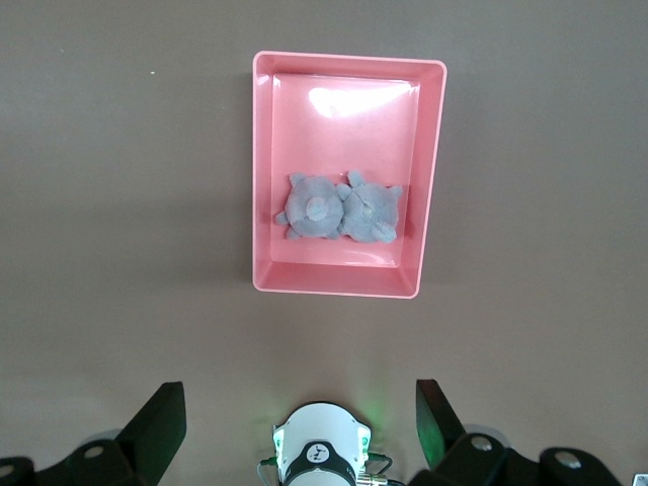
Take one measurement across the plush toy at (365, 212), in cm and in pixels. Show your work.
Actual size ~ 8.5 cm
Edges: (363, 241), (369, 183)
Size in the image = sqrt((369 - 363)**2 + (241 - 183)**2) = 58 px
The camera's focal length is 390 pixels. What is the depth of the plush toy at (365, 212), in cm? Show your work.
Depth = focal length * actual size / size in the image = 390 * 8.5 / 58 = 57.2 cm
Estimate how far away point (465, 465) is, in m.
0.095
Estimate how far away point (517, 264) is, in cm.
65.8
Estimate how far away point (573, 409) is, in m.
0.743
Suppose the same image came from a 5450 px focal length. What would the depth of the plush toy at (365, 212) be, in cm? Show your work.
Depth = focal length * actual size / size in the image = 5450 * 8.5 / 58 = 798.7 cm
